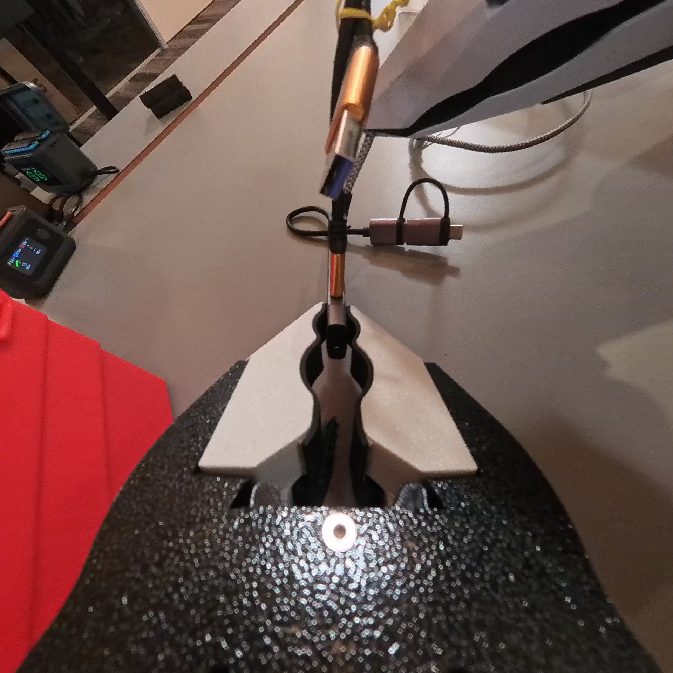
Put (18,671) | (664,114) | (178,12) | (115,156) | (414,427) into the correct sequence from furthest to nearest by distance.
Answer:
1. (178,12)
2. (115,156)
3. (664,114)
4. (414,427)
5. (18,671)

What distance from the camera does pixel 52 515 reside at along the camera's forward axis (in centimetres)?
9.1

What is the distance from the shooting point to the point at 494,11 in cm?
6.6

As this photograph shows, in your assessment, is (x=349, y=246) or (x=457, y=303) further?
(x=349, y=246)

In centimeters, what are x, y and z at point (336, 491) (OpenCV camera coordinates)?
(0.0, 7.6, 13.8)

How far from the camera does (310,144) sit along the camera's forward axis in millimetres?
265

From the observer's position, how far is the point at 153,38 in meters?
2.835

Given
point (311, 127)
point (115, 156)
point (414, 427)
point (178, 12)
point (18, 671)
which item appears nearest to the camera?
point (18, 671)

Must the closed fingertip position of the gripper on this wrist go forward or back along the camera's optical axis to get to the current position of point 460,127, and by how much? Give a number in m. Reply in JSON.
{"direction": "forward", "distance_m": 0.066}

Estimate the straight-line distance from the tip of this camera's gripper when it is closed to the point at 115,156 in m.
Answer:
0.436

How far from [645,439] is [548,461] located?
0.037 meters

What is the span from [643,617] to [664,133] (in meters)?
0.245

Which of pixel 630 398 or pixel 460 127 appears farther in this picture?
pixel 460 127

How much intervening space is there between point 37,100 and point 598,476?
584 mm

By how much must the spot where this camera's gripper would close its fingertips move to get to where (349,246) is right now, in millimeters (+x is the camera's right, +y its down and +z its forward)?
(9, -48, 48)

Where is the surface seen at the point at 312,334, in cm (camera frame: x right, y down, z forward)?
(-0.9, -0.1, 10.9)

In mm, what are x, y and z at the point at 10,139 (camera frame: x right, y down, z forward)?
(-1249, -755, 1083)

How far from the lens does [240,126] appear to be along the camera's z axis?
0.318 m

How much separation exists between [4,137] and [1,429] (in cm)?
166.9

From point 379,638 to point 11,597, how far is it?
9.9cm

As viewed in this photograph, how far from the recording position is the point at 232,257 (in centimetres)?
23.0

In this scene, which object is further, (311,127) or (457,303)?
(311,127)

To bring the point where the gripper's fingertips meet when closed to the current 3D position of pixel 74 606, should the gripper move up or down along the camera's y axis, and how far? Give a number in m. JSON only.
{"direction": "down", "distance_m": 0.058}

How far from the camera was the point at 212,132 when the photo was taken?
0.330m

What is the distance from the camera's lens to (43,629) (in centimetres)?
7.5

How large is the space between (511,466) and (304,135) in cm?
31.6

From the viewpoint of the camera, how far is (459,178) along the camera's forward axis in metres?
0.198
